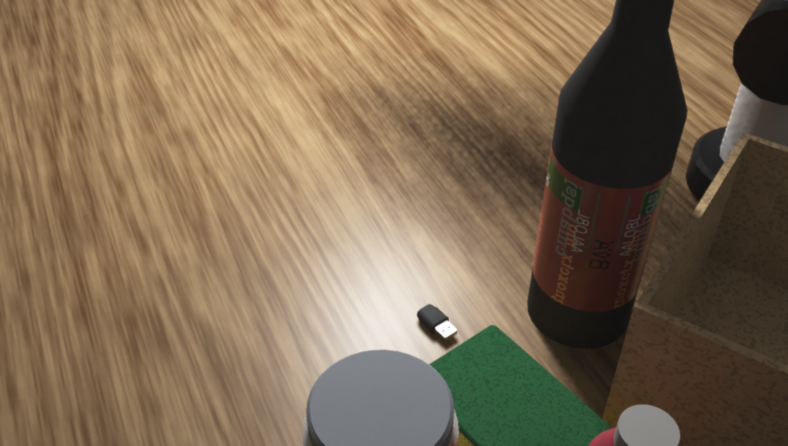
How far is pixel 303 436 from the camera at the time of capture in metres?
0.44

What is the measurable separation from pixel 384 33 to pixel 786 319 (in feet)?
1.70

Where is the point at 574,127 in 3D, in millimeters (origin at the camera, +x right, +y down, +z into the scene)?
(107, -56, 500)

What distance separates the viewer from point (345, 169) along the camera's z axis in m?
0.76

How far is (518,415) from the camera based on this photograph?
525 mm

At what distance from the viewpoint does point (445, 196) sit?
735 mm

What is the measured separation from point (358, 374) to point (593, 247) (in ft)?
0.62

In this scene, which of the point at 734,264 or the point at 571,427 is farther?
the point at 734,264

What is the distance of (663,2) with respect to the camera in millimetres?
453

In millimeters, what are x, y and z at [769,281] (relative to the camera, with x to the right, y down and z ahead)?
(290, 45, 653)

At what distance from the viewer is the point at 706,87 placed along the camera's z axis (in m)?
0.86

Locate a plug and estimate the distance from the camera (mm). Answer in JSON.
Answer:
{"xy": [436, 321], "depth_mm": 615}

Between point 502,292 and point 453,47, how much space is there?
0.36 metres

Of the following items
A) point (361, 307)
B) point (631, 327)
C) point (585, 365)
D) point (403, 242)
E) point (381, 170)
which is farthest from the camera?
point (381, 170)

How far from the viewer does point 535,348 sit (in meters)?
0.61

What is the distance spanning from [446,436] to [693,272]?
0.30 metres

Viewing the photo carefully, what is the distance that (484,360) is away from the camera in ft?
1.83

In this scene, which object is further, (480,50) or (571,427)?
(480,50)
